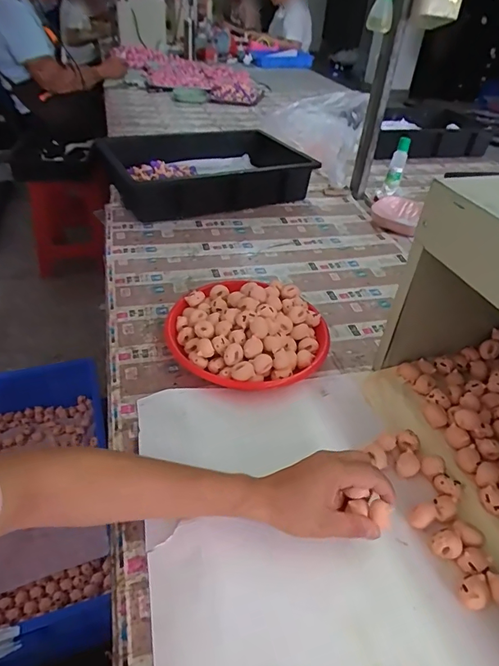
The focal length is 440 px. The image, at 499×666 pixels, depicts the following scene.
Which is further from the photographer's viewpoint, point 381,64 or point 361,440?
point 381,64

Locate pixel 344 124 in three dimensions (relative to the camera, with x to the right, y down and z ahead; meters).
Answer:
(0.277, -0.604, 1.287)

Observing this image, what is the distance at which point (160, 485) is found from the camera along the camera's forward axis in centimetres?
40.9

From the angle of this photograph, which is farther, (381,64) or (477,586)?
(381,64)

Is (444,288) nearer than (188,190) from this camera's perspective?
Yes

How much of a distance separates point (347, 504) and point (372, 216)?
72.7cm

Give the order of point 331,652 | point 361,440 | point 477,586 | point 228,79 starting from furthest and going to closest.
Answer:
point 228,79, point 361,440, point 477,586, point 331,652

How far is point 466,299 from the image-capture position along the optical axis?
58.8 centimetres

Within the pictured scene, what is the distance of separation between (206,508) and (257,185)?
747 mm

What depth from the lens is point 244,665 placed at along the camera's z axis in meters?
0.356

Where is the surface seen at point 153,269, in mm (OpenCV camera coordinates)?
(-176, -115, 808)

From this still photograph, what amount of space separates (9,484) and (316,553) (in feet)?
0.936

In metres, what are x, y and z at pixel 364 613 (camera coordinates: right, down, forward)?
(0.104, 0.253, 0.400)

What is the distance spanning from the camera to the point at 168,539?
435 mm

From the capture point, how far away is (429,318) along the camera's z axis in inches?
23.14

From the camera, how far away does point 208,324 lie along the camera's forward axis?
2.072ft

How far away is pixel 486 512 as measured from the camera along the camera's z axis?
0.467 m

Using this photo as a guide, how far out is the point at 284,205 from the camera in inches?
41.43

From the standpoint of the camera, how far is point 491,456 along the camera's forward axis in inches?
20.18

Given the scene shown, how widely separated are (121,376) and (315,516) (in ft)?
1.072

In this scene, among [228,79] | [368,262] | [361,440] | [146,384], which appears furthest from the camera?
[228,79]

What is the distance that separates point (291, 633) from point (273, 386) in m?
0.280

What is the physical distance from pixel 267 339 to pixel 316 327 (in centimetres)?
9.8
